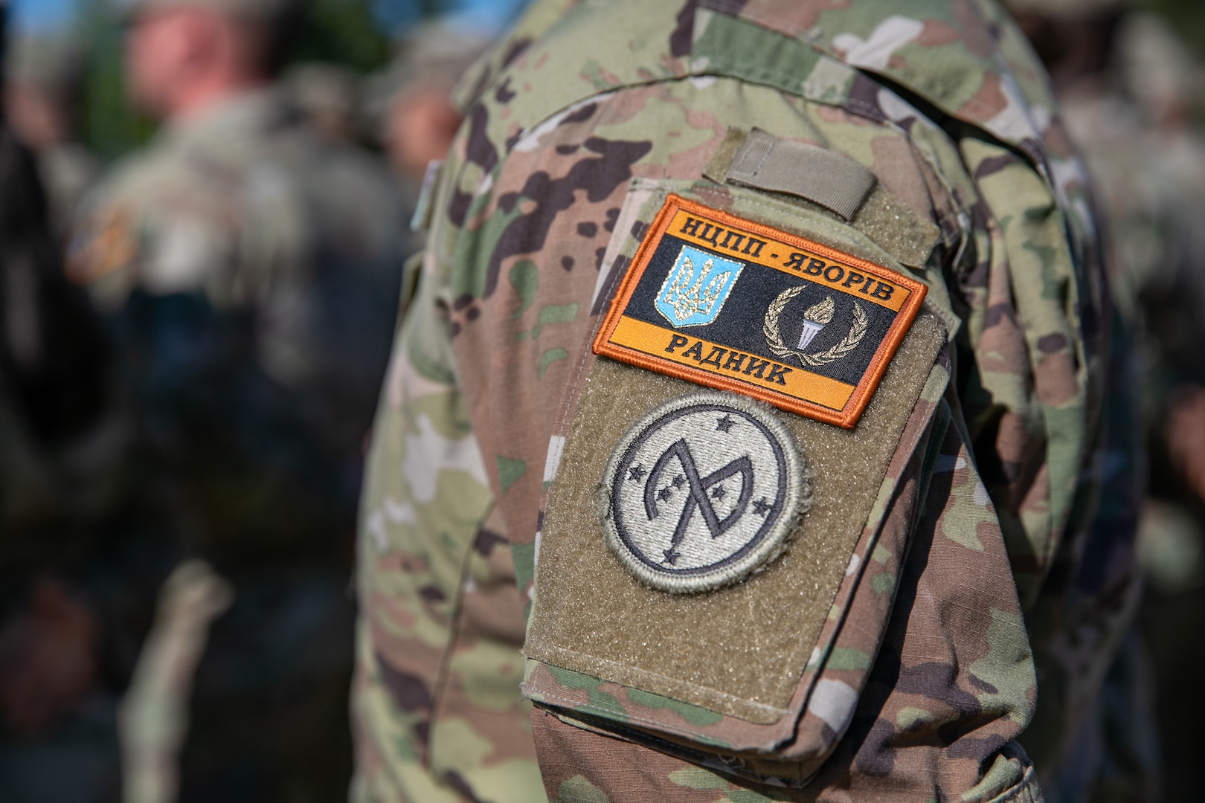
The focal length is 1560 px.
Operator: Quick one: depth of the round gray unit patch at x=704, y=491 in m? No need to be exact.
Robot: 0.47
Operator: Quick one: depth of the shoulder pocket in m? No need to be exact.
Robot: 0.47
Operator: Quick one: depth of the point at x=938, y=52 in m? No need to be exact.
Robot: 0.53
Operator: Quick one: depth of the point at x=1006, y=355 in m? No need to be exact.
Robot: 0.52
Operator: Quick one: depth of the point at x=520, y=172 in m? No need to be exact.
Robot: 0.53
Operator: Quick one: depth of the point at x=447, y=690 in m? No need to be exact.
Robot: 0.61
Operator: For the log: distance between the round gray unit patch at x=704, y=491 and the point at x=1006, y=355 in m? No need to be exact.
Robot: 0.12
